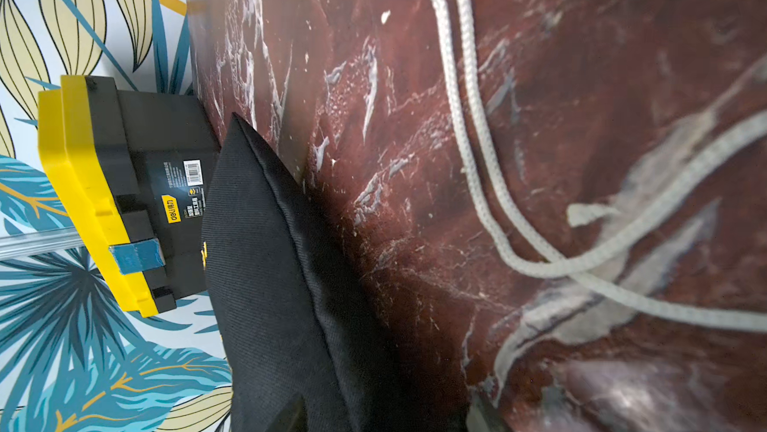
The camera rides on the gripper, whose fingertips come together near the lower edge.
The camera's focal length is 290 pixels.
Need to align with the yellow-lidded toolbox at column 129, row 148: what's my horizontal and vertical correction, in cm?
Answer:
left: 31.6, up: 2.5
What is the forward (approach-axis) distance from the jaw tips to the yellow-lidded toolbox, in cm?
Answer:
30.0
